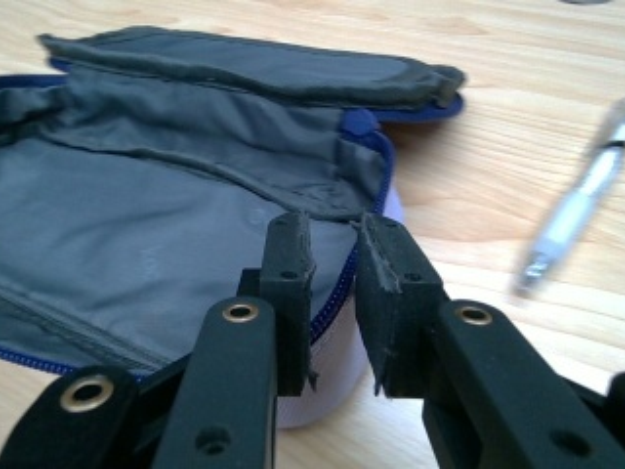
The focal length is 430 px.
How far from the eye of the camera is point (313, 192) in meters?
0.176

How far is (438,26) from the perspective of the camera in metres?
0.291

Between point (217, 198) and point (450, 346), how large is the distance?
0.134m

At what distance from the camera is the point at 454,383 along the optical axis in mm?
64

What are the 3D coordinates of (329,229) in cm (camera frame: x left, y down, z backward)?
(-0.6, -0.2, -17.0)

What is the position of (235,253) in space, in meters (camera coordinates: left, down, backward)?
(0.030, 0.007, -0.164)

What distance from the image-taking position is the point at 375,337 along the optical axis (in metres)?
0.084

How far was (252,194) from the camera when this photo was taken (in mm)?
181

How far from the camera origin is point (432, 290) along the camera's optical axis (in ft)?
0.248

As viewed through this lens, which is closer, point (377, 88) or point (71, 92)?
point (377, 88)

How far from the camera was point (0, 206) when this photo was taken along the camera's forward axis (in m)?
0.189

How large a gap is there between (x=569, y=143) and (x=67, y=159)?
248mm

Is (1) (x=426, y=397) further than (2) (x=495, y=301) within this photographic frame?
No

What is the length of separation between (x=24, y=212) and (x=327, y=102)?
143mm

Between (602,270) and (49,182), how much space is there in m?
0.241

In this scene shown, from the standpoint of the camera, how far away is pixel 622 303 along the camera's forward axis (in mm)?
154

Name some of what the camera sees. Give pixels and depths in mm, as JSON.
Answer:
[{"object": "pen", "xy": [583, 196], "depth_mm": 185}]
